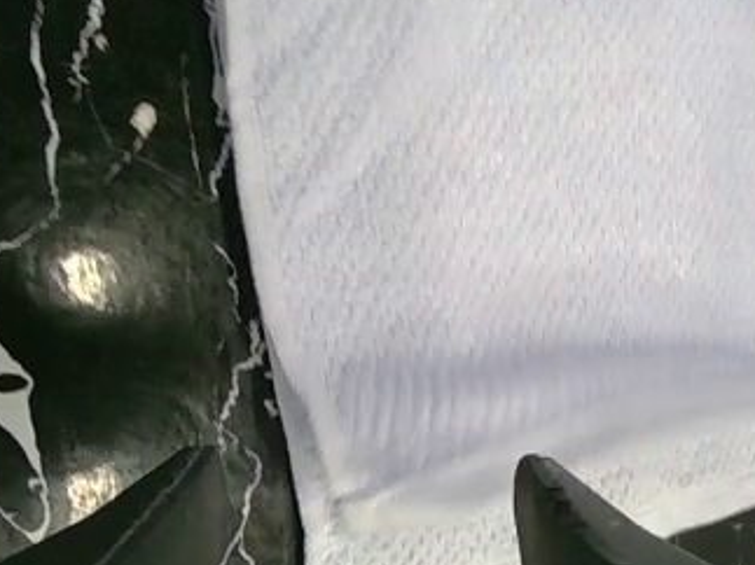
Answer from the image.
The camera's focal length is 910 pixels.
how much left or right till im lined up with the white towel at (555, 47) 5.0cm right.
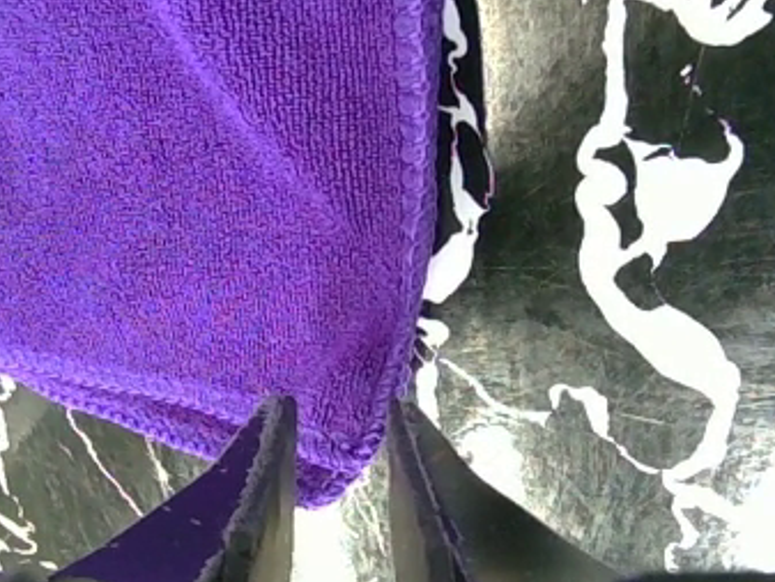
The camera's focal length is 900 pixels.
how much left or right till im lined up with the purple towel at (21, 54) 5.7cm left.
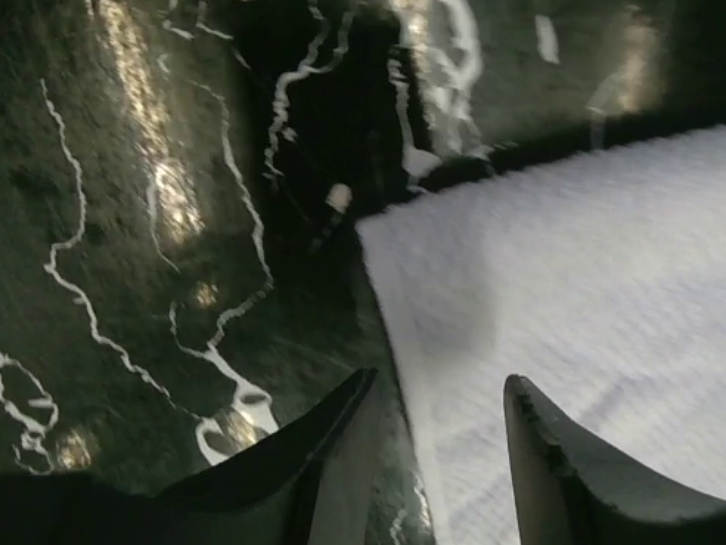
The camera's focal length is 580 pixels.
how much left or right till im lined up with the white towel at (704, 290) 8.3cm right.
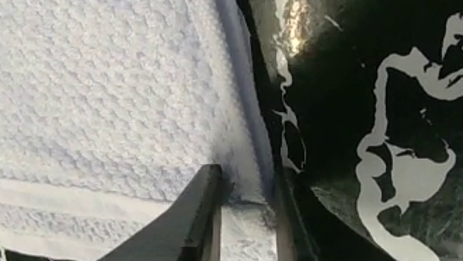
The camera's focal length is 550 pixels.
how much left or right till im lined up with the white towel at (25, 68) 6.6cm left.
